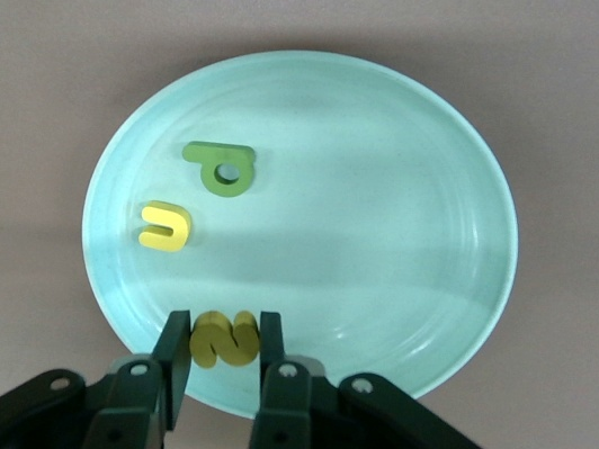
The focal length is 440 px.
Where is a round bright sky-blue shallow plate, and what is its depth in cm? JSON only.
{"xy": [370, 232], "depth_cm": 21.6}
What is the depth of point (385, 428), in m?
0.094
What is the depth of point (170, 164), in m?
0.212
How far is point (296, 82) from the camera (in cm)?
18.8
